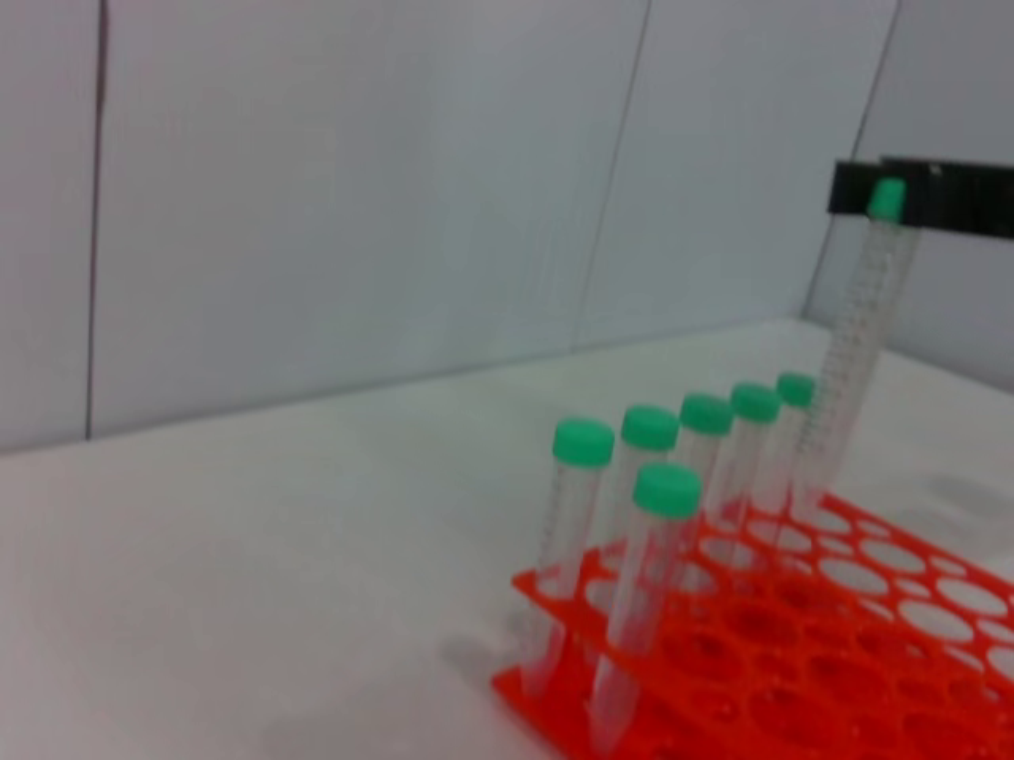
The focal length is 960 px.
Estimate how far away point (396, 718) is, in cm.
36.1
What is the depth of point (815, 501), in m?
0.466
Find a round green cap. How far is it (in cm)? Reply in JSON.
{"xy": [667, 490], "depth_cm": 30.8}
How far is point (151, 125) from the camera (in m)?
0.484
